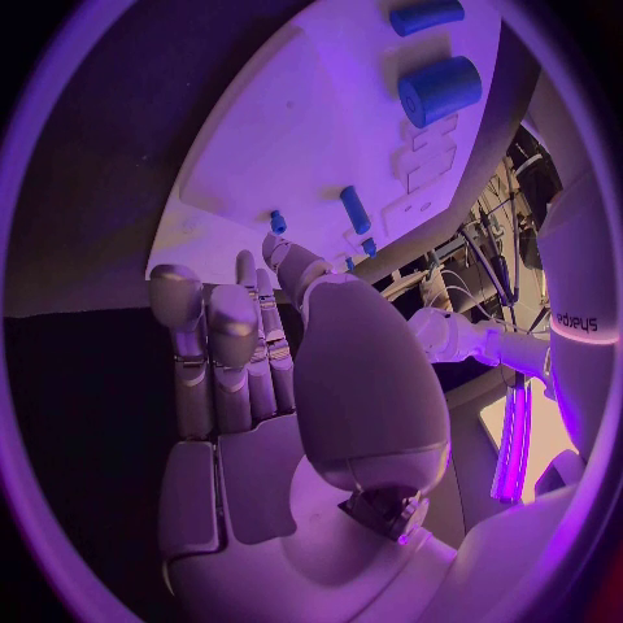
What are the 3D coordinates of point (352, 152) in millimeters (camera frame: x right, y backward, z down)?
(39, -124, -110)

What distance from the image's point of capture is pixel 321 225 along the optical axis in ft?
0.685

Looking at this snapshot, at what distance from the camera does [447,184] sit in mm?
204

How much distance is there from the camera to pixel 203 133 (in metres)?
0.073

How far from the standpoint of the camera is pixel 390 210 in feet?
0.743

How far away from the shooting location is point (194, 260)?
173mm

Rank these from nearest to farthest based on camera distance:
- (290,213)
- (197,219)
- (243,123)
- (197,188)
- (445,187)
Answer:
(243,123)
(197,188)
(197,219)
(290,213)
(445,187)

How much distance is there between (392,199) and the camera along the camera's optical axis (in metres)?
0.207

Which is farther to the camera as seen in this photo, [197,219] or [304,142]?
[197,219]

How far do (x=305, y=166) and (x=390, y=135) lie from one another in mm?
81

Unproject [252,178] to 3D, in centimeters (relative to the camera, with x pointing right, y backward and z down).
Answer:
(-4.2, -11.6, -8.2)

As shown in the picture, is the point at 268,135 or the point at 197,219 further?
the point at 197,219

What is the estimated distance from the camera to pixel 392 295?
1.743 metres

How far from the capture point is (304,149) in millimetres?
110

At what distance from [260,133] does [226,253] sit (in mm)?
125

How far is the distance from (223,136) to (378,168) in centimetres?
14.6

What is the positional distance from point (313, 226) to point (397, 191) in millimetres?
122
